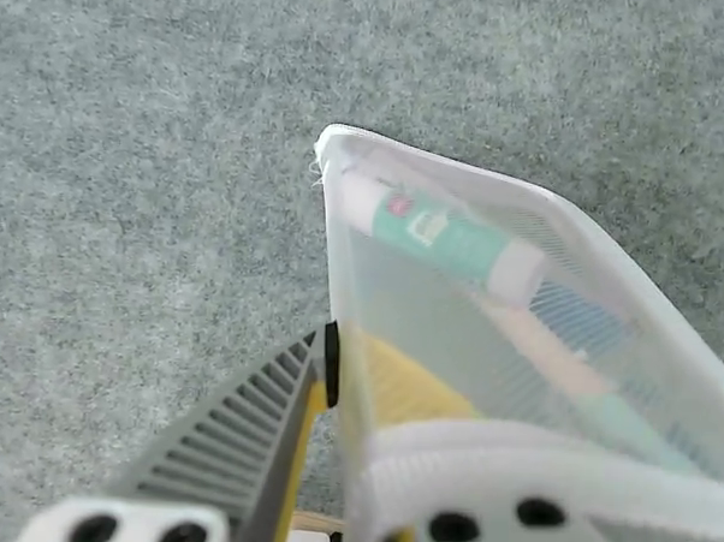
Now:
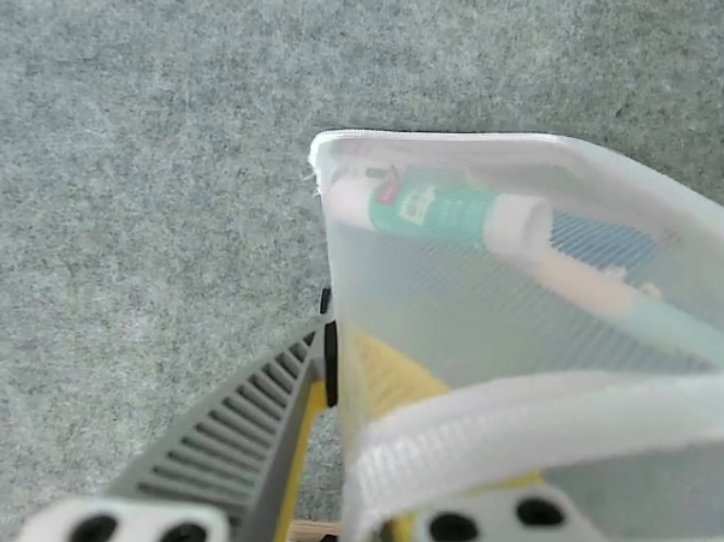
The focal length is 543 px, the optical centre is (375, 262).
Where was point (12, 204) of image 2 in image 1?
[74, 153]
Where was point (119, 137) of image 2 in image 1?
[193, 102]
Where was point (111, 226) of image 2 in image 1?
[171, 189]
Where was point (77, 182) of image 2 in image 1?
[144, 140]
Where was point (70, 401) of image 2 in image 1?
[99, 360]
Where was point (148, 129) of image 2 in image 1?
[223, 98]
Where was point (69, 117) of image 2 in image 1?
[146, 74]
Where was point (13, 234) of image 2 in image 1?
[70, 183]
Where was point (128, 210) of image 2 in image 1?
[190, 176]
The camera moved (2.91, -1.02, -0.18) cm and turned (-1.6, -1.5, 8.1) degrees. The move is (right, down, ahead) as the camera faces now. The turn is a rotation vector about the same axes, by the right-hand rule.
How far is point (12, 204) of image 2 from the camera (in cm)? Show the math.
Same point in image 1: (74, 153)
Lens distortion: small
Without the rotation = (74, 153) rotated by (1.6, 1.5, -8.1) degrees = (78, 181)
Shift in x = 78 − 12 = 66 px
Pixels from centre = 78 − 375 = -297 px
Depth = (focal length × move right − pixels from centre × move ahead) / shift = (543 × 2.91 − (-297) × (-0.18)) / 66 = (1580.13 − 53.46) / 66 = 1526.67 / 66 = 23.1 cm
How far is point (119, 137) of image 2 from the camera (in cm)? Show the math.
Same point in image 1: (193, 102)
Lens distortion: small
Without the rotation = (193, 102) rotated by (1.6, 1.5, -8.1) degrees = (186, 113)
Shift in x = 186 − 119 = 67 px
Pixels from centre = 186 − 375 = -189 px
Depth = (focal length × move right − pixels from centre × move ahead) / shift = (543 × 2.91 − (-189) × (-0.18)) / 67 = (1580.13 − 34.02) / 67 = 1546.11 / 67 = 23.1 cm
